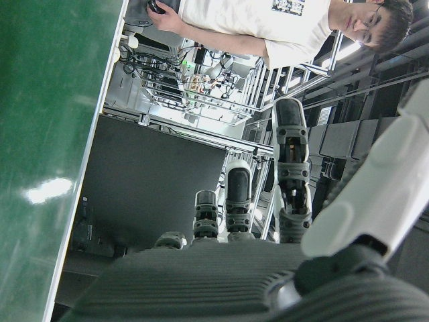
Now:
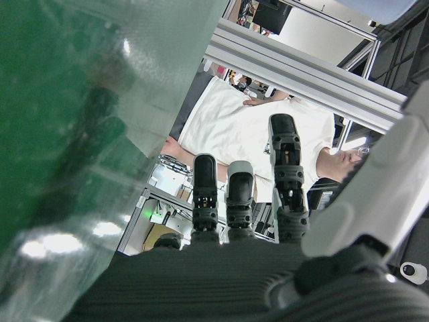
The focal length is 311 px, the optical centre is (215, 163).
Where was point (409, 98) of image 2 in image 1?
on the gripper
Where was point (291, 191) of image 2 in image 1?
moved
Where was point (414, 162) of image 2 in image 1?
moved
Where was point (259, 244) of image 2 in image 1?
on the gripper
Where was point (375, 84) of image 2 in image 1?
out of view
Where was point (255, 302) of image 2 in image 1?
on the gripper
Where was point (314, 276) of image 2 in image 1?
on the gripper
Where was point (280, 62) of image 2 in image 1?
out of view
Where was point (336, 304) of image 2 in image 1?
on the gripper
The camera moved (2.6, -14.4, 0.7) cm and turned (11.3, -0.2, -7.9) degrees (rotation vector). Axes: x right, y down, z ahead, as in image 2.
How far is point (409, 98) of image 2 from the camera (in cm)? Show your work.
Match in image 1: it moves with the camera, so can't triangulate
Estimated depth ≈ 8.4 cm
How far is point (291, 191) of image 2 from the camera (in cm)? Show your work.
Match in image 1: it moved, so can't triangulate
Estimated depth ≈ 18.4 cm
